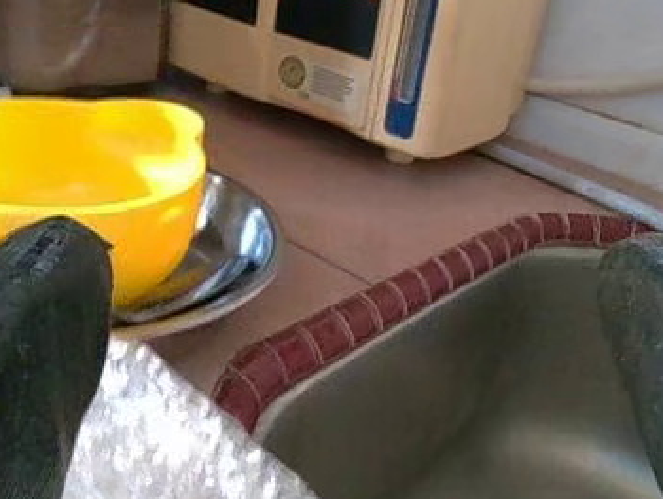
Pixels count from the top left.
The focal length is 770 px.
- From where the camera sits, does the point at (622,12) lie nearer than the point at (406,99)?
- no
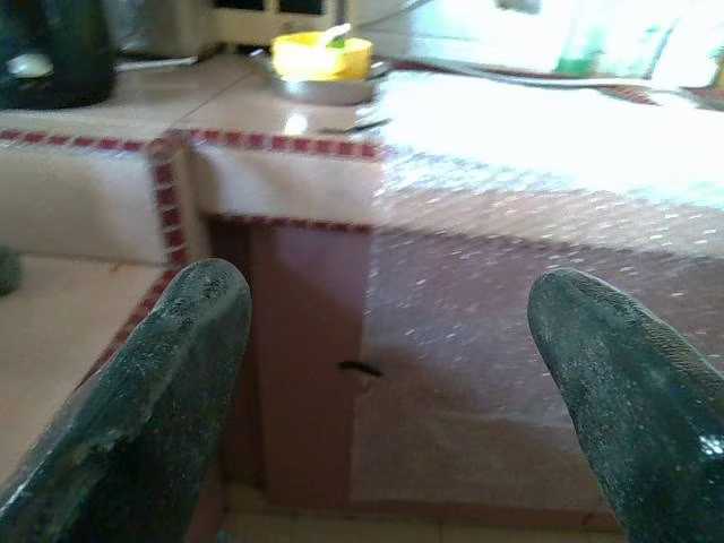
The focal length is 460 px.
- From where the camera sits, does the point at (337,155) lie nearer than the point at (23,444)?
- no
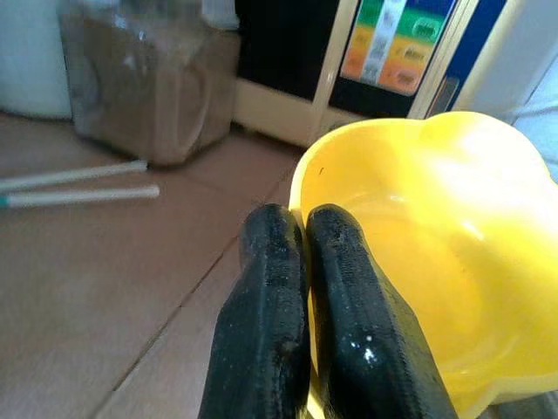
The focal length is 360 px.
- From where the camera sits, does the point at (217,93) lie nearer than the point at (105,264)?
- no
